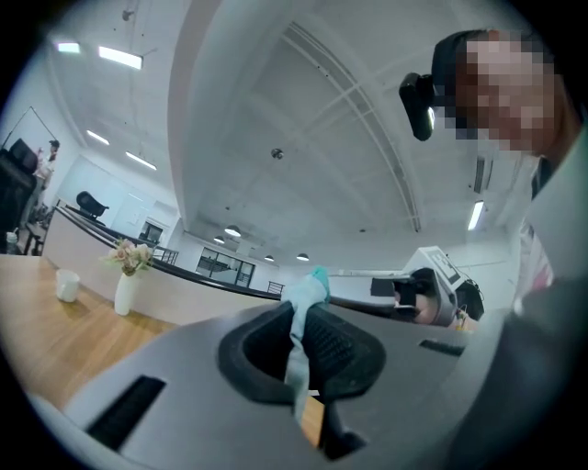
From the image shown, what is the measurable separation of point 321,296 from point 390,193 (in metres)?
3.793

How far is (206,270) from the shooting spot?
5.683m

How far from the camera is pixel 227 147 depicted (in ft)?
9.112

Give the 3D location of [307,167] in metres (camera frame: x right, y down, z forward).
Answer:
(0.288, -1.462, 2.960)

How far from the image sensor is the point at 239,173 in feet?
11.324

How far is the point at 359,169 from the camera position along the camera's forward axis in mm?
2657

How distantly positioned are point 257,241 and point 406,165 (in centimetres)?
648.6

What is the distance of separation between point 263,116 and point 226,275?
647.8 cm

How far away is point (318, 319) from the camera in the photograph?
0.262 ft

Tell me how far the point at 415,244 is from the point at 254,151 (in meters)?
5.375

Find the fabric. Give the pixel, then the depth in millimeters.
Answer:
(305, 298), 95 millimeters

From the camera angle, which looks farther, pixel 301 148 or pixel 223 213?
pixel 223 213

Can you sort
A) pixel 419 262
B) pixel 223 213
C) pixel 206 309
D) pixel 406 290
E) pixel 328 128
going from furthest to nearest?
1. pixel 223 213
2. pixel 328 128
3. pixel 206 309
4. pixel 419 262
5. pixel 406 290

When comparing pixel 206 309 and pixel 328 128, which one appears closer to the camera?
pixel 206 309

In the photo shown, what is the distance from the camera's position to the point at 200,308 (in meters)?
0.561

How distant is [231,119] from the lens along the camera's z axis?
2.112 m

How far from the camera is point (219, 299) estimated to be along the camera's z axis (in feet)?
2.065

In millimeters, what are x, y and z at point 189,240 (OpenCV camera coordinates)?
(-4730, 415, 5363)
